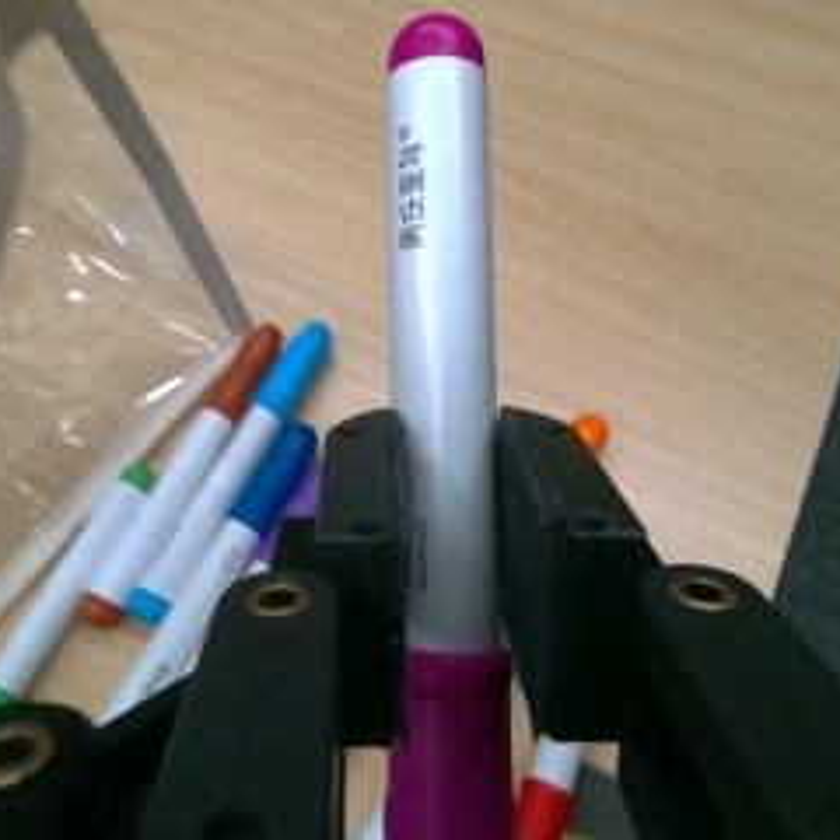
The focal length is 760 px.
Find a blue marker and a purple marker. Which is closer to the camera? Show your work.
Blue marker: at (295, 372), depth ≈ 30.4 cm
Purple marker: at (449, 799), depth ≈ 9.4 cm
Compare the depths: 9.4 < 30.4
Answer: purple marker
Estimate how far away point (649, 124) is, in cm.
38.8
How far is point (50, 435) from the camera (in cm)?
30.8
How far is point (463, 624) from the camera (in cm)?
10.2
